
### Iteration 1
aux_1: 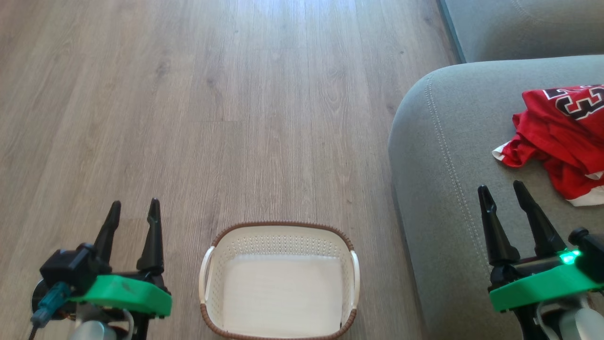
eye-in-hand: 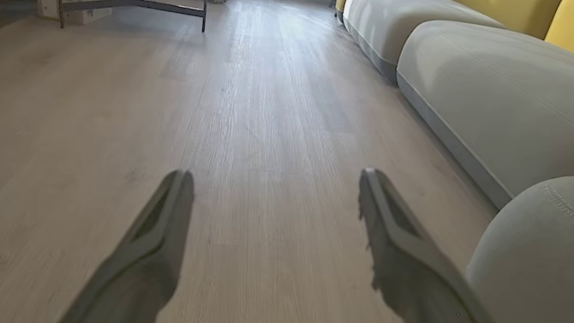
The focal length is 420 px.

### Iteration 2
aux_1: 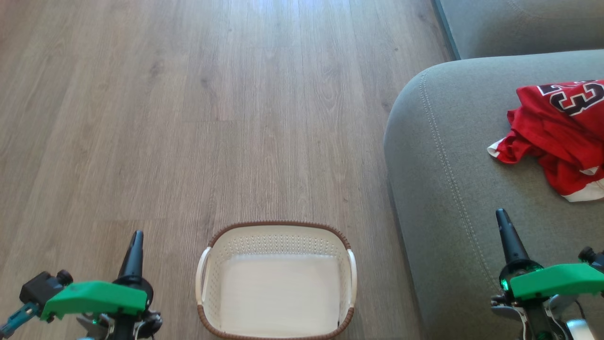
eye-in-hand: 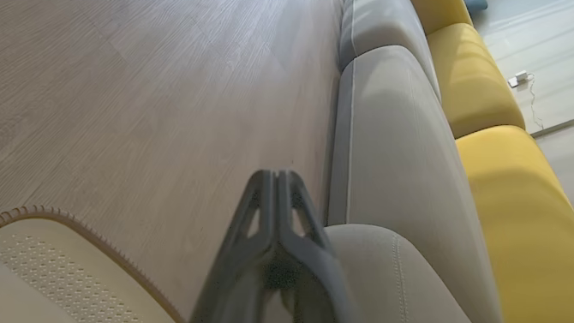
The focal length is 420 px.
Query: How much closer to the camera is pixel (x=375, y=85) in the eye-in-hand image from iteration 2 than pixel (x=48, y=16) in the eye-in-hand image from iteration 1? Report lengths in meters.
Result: 0.46 meters
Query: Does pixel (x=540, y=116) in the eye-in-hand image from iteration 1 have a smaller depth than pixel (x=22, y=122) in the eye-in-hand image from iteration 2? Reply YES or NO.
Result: NO
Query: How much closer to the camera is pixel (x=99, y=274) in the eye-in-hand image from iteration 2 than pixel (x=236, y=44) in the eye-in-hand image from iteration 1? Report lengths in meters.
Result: 1.66 meters
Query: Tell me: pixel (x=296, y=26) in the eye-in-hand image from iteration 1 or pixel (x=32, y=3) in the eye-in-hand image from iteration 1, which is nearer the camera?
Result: pixel (x=32, y=3) in the eye-in-hand image from iteration 1
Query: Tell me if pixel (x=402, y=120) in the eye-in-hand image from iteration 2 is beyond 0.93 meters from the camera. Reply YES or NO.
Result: YES
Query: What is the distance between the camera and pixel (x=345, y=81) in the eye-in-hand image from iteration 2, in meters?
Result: 1.68 meters
